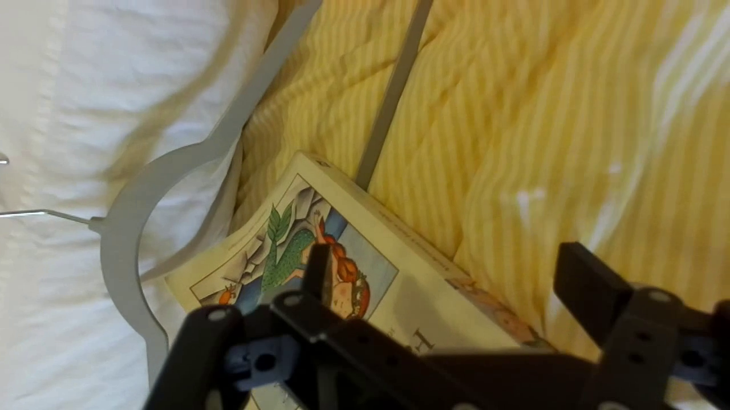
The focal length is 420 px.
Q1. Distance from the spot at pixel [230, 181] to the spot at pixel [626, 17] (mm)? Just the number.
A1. 275

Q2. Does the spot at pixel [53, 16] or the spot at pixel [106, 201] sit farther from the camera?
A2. spot at pixel [106, 201]

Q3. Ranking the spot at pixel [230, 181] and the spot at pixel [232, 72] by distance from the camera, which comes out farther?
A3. spot at pixel [230, 181]

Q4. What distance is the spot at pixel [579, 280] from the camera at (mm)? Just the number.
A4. 142

